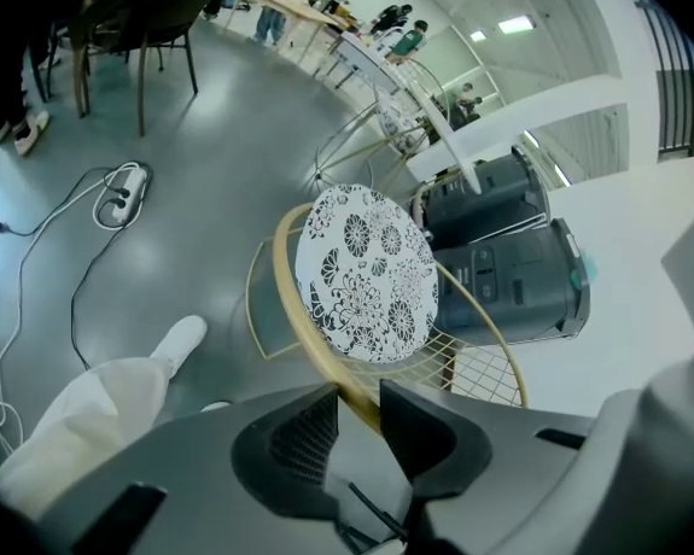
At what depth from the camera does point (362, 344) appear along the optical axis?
290 millimetres

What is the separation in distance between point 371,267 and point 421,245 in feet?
0.680

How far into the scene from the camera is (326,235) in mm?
296

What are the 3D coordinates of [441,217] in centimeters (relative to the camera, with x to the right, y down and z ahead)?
(52.0, -34.2, 92.2)

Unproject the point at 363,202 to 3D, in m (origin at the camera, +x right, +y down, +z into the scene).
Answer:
(0.037, -0.175, 0.407)

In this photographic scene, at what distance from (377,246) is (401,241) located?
8.9 centimetres

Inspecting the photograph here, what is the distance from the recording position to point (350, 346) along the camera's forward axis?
273mm

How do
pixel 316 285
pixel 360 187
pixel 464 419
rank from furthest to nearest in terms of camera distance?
pixel 360 187 → pixel 316 285 → pixel 464 419

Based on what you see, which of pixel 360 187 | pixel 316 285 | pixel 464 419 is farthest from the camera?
pixel 360 187

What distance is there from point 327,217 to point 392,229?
8.35 inches

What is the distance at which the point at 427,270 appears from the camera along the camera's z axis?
48.1cm

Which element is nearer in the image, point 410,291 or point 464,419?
point 464,419

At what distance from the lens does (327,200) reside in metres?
0.313

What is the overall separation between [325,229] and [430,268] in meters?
0.335

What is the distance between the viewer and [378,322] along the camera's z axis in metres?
0.337

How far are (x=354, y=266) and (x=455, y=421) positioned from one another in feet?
1.004

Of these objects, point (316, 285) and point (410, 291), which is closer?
point (316, 285)

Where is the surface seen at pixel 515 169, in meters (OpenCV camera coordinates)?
(0.832, -0.567, 0.631)

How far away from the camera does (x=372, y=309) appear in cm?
34.0

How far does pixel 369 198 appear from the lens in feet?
1.385

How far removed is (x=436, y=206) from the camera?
3.071ft

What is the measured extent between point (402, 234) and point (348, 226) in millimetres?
188

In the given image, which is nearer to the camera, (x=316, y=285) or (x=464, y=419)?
(x=464, y=419)
